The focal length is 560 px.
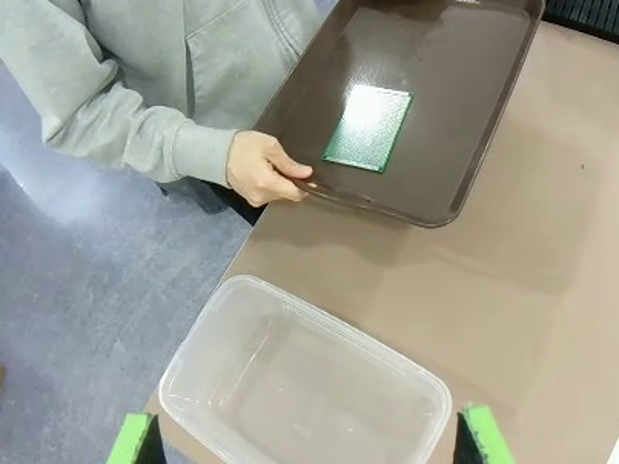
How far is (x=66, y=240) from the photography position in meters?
2.109

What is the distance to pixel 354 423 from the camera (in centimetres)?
68.9

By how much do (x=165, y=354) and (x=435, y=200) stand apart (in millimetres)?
1381

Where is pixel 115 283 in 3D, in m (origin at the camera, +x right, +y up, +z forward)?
(-0.711, -0.186, 1.955)

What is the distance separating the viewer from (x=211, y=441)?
0.626 metres

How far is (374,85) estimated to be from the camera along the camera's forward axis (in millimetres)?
729

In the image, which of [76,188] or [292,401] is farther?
[76,188]

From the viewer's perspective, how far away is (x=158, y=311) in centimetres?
185.7

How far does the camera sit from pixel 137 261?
6.447 feet

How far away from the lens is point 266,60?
0.776 metres

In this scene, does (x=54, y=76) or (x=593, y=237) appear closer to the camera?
(x=54, y=76)

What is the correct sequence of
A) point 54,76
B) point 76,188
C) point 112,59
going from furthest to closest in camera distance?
1. point 76,188
2. point 112,59
3. point 54,76

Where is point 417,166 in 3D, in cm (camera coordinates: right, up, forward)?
(12.9, 7.9, 65.8)

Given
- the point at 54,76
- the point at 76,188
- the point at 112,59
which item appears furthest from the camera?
the point at 76,188

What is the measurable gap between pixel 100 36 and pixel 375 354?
1.725 feet

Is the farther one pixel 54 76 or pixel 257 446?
pixel 257 446

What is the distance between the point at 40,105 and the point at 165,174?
19.1cm

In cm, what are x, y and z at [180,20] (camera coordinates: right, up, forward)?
(-16.6, 27.4, 67.2)

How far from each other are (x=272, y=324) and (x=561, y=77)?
59.5 cm

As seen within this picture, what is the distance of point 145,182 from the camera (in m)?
2.112

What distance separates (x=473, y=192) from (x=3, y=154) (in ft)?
8.046

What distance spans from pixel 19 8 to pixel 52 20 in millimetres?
46

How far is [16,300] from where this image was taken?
2.066m
